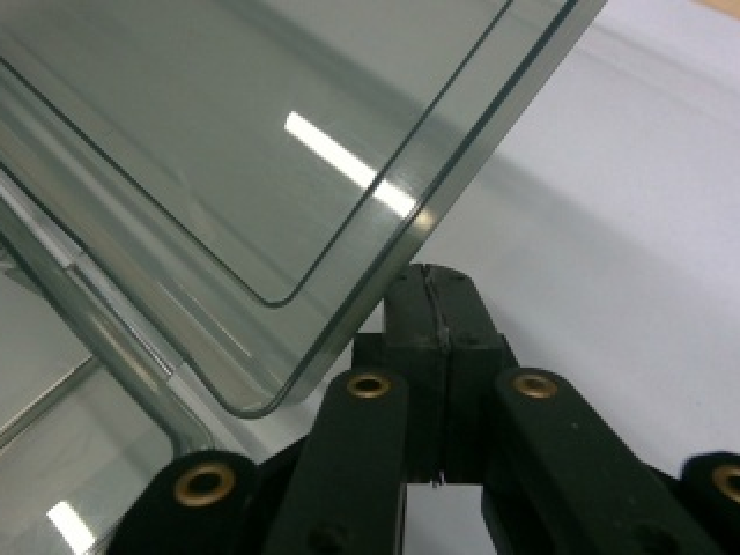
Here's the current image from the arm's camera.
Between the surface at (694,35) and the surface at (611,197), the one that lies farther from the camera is the surface at (694,35).
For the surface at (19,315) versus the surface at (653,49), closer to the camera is the surface at (19,315).
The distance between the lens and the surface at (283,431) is 97 millimetres.
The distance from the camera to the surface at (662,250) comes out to 129 millimetres.
